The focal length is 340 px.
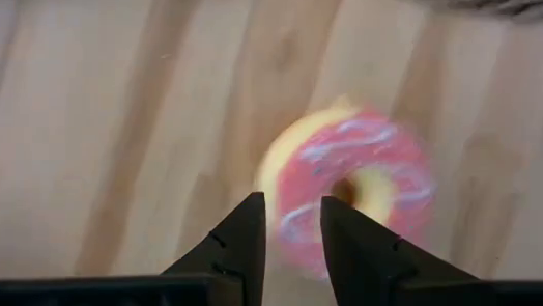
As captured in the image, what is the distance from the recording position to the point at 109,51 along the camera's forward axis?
0.487ft

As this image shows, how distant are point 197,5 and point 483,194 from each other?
0.180 meters

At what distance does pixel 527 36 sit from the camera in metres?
0.179

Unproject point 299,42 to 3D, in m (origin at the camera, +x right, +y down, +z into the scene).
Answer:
(0.014, -0.053, 0.161)

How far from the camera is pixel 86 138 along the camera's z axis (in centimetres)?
15.1

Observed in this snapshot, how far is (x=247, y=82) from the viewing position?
0.524ft

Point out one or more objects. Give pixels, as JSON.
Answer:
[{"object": "pink-frosted donut", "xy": [353, 185]}]

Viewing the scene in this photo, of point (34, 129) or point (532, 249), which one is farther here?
point (532, 249)

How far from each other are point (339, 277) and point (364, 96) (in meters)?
0.105

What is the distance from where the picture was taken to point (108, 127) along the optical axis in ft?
0.499

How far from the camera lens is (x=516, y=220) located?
19.2 centimetres

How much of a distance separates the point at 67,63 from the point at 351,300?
0.486 feet

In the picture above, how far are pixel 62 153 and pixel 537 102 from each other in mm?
245

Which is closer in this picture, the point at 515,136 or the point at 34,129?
the point at 34,129

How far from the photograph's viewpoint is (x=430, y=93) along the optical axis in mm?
175

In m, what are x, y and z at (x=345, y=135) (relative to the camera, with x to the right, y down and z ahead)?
(0.035, -0.008, 0.162)

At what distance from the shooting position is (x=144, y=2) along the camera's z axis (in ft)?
0.487
